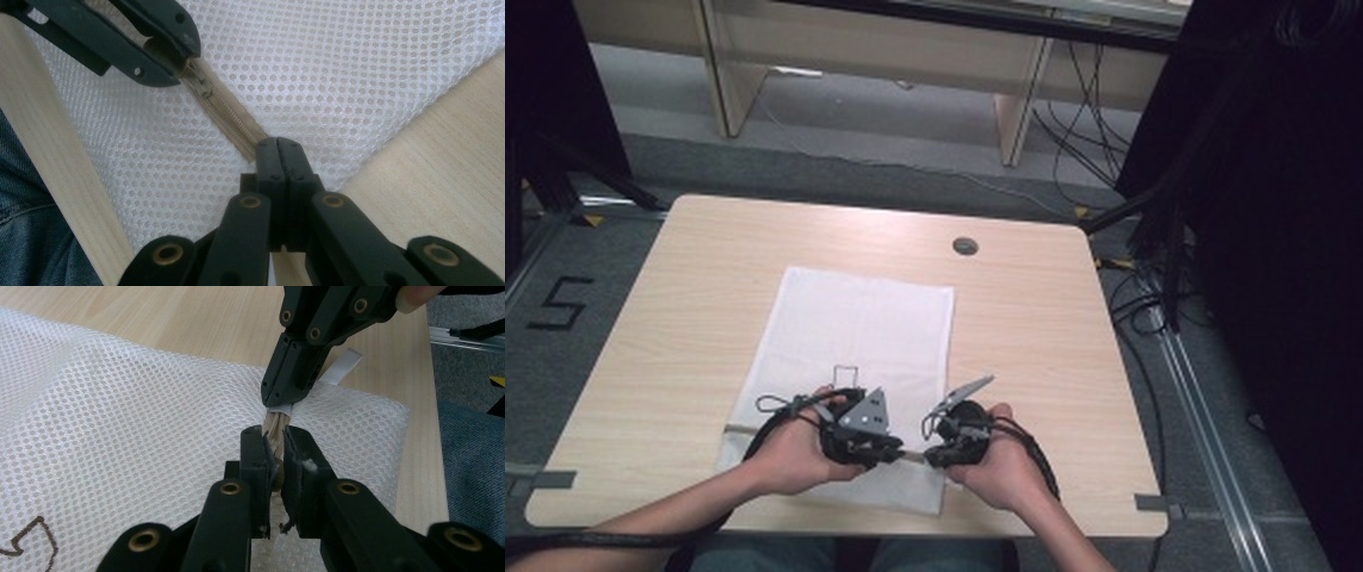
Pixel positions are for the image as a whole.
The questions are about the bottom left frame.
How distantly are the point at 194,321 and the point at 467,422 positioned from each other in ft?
0.736

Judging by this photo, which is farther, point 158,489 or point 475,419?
point 475,419

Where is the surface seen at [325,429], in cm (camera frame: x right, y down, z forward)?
(3.9, 0.0, 13.9)

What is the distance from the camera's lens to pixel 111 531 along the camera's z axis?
12.5cm

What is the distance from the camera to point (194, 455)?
143 millimetres

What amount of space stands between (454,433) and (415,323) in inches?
3.45

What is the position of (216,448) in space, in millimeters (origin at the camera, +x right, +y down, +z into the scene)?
(-20, 11, 143)

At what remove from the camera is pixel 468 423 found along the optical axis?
197mm

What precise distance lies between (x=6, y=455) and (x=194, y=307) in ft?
0.518

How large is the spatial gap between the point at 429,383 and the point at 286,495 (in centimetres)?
14.1

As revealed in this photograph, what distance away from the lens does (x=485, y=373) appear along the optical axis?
0.982 m

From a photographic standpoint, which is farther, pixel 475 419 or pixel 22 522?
pixel 475 419

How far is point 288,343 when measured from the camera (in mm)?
127

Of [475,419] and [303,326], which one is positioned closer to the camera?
[303,326]

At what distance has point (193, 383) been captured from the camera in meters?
0.165

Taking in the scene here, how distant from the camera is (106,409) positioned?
158 millimetres

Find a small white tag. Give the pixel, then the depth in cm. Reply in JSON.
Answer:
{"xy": [341, 368], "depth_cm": 16.0}

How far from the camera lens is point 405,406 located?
0.138 meters
